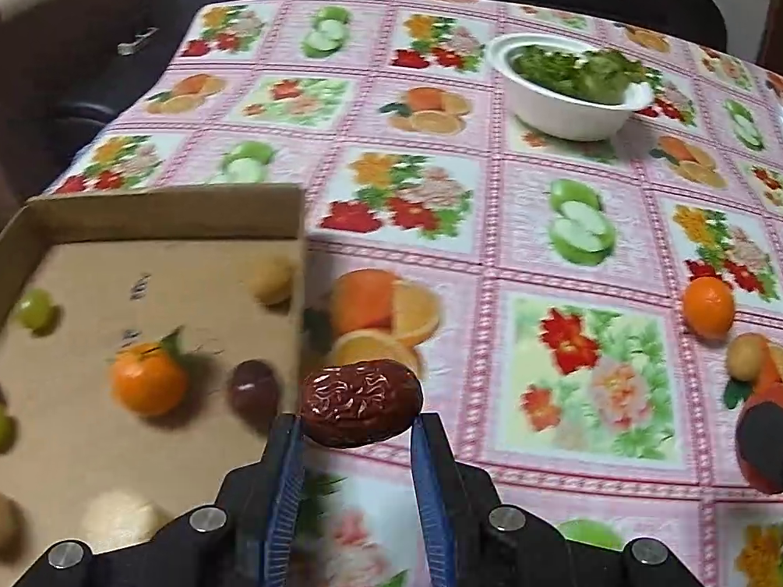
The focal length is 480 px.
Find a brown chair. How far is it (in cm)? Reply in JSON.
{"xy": [29, 51], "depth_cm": 96.7}
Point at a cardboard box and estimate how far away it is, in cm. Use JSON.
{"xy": [161, 203], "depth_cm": 27.7}
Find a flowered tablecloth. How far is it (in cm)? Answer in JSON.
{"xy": [581, 386], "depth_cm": 21.7}
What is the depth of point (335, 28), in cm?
46.5
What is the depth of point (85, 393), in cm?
21.5
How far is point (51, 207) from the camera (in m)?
0.28
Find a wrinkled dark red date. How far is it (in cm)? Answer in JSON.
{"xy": [360, 405], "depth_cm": 11.8}
